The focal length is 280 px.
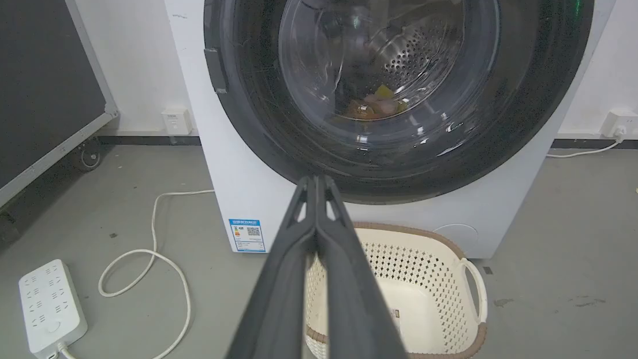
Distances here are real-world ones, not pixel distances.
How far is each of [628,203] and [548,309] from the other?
55.0cm

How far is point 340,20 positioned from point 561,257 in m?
0.77

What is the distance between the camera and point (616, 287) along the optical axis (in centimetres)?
61.1

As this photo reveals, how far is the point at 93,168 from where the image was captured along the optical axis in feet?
3.48

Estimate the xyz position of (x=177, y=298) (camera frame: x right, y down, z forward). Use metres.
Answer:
(-0.315, 0.266, 0.634)

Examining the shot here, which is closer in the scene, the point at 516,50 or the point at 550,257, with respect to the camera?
the point at 516,50

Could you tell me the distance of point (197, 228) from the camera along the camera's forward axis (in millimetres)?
797

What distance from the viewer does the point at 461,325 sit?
1.544 ft

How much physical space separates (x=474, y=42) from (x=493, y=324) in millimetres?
538

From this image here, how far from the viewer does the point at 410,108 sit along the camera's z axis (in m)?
0.47

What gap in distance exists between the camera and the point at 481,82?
1.316 ft

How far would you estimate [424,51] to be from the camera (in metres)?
0.42

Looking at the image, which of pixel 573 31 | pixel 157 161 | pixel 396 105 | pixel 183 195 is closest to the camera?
pixel 573 31

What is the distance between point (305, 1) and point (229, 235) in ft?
1.64

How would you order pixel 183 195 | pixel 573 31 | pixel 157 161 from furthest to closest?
pixel 157 161 → pixel 183 195 → pixel 573 31

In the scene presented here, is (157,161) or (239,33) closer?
(239,33)

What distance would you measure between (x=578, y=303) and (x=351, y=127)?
2.052ft

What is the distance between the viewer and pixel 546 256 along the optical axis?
688mm

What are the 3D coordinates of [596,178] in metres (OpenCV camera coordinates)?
(0.934, -0.003, 0.907)

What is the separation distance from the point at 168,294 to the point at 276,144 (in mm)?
455

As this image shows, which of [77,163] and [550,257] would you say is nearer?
[550,257]

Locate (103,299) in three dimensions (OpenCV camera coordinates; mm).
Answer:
(-489, 273, 636)

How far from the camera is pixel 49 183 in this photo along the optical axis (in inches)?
39.44
